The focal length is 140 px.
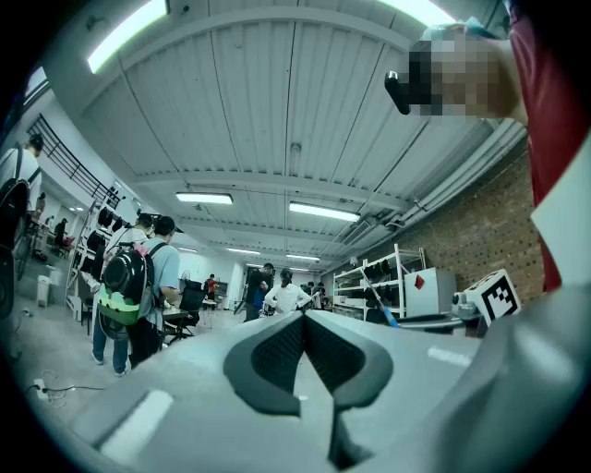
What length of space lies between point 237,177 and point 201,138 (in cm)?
75.9

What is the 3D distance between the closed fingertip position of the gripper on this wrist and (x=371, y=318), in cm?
251.2

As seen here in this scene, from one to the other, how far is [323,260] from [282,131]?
3.782 m

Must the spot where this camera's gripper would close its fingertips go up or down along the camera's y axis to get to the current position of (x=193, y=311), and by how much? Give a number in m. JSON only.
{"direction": "down", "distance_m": 1.154}

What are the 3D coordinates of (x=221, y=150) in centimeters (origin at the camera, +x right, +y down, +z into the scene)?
(-105.7, -121.9, 158.8)

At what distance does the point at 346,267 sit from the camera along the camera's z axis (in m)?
4.365

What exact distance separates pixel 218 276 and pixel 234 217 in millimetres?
2542

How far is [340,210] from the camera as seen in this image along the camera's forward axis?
211.2 centimetres

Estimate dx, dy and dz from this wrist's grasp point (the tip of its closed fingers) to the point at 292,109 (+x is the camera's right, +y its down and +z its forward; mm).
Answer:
(-66, -1373, 1011)

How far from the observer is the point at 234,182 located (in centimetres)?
193.8

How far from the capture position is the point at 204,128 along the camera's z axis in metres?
1.268

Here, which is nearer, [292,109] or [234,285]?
[292,109]

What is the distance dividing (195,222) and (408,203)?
5172mm

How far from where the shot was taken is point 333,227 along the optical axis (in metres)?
3.378

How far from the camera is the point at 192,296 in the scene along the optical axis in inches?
81.75

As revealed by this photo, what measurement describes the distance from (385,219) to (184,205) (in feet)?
15.176

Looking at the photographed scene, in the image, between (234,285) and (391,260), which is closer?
(391,260)

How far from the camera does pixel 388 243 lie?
2813 mm

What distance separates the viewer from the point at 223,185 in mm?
2245

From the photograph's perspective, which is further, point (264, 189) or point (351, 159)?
point (264, 189)

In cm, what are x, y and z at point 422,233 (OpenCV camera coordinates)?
(213.0, -8.9, 191.7)

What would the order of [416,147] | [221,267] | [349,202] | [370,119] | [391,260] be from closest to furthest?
1. [370,119]
2. [416,147]
3. [391,260]
4. [349,202]
5. [221,267]

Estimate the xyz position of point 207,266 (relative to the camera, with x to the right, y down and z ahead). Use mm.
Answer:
(-3330, 1035, 4547)

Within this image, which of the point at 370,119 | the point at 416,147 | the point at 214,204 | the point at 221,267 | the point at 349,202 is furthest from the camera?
the point at 221,267

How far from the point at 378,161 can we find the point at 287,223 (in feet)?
7.633

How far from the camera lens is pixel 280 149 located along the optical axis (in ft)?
5.218

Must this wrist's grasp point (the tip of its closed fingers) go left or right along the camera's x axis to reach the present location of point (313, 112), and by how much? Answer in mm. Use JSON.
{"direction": "right", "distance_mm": 151}
